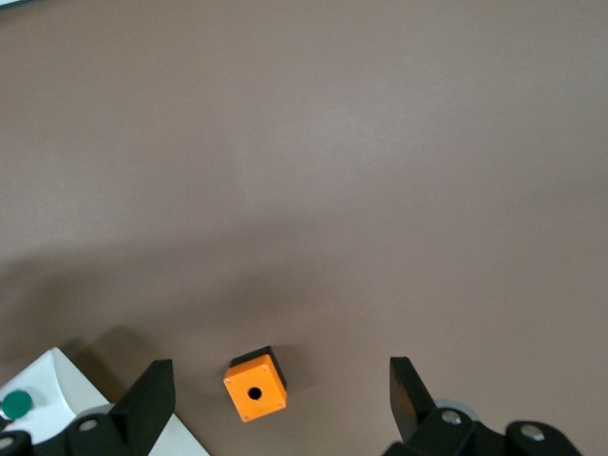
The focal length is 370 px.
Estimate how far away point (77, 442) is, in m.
0.098
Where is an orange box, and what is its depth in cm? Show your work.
Location: (254, 380)
Opposite edges: (244, 355), (266, 413)
Apparent size = sqrt((266 - 244)^2 + (413 - 355)^2) = 62 px
Physical size: about 9.3 cm
Distance = focal length * physical size / apparent size = 370 * 9.3 / 62 = 55.5 cm
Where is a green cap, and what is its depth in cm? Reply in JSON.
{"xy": [17, 403], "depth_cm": 51.8}
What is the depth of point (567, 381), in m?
0.620
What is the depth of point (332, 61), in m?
0.539
